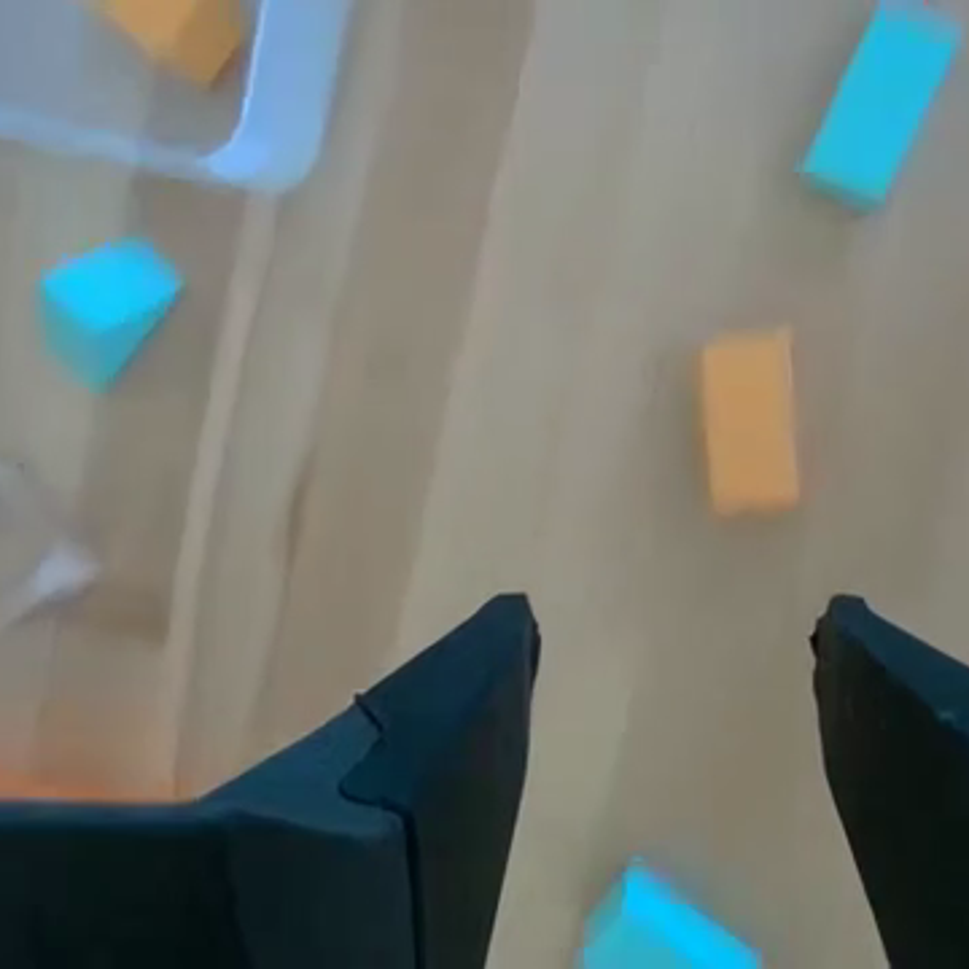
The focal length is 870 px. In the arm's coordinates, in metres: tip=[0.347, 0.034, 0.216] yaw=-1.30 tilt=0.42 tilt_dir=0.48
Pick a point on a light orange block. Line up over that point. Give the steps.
Light orange block: pixel (749, 359)
Spot straight below the gripper: (675, 583)
Error right in the picture ≈ 0.027 m
Error up in the picture ≈ 0.081 m
Picture right, in the arm's axes = (cos(yaw), sin(yaw)) = (cos(-1.30), sin(-1.30)) = (0.267, -0.964)
Picture up, in the arm's axes = (-sin(yaw), cos(yaw)) = (0.964, 0.267)
Move = error right * picture right + error up * picture up = 0.027 * (0.267, -0.964) + 0.081 * (0.964, 0.267) = (0.085, -0.004) m
Target = tip + move = (0.347, 0.034) + (0.085, -0.004) = (0.432, 0.030) m
Length of the move = sqrt(0.085^2 + (-0.004)^2) = 0.085 m
Lined up before moving (within 0.02 m)? 0.085 >= 0.02, so no
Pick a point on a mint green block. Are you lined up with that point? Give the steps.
Mint green block: pixel (114, 286)
Spot straight below the gripper: (675, 583)
Error right in the picture ≈ -0.212 m
Error up in the picture ≈ 0.113 m
Picture right, in the arm's axes = (cos(yaw), sin(yaw)) = (cos(-1.30), sin(-1.30)) = (0.267, -0.964)
Picture up, in the arm's axes = (-sin(yaw), cos(yaw)) = (0.964, 0.267)
Move = error right * picture right + error up * picture up = -0.212 * (0.267, -0.964) + 0.113 * (0.964, 0.267) = (0.052, 0.235) m
Target = tip + move = (0.347, 0.034) + (0.052, 0.235) = (0.399, 0.269) m
Length of the move = sqrt(0.052^2 + 0.235^2) = 0.241 m
Lined up (within 0.02 m)? 0.241 >= 0.02, so no
